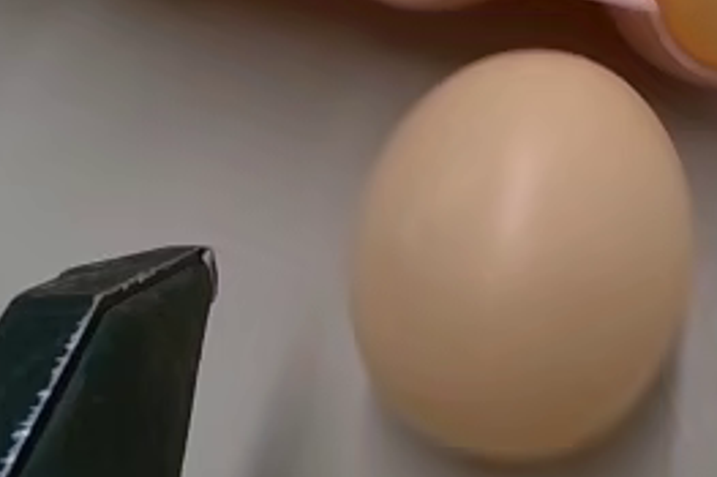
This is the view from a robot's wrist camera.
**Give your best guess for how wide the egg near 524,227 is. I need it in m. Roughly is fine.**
0.04 metres

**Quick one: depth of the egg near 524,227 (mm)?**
110 millimetres

